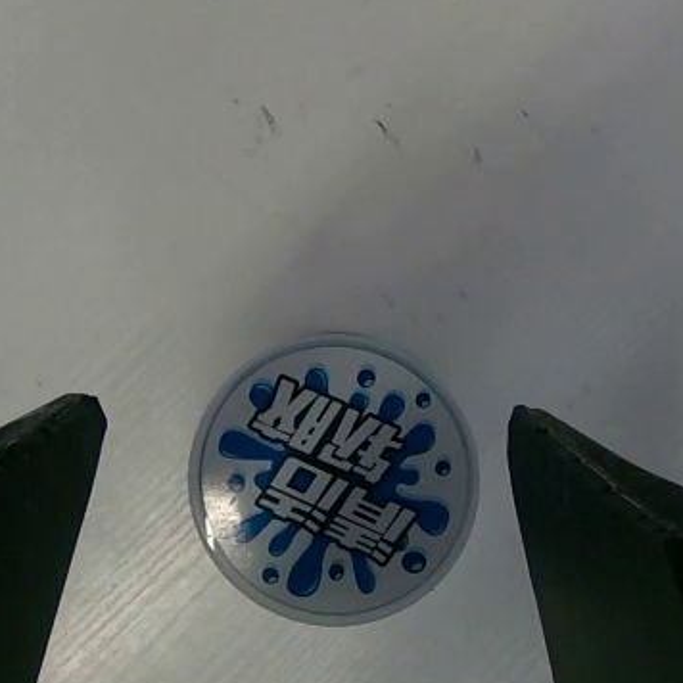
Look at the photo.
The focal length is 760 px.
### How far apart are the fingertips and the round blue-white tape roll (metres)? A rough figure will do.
0.02 m

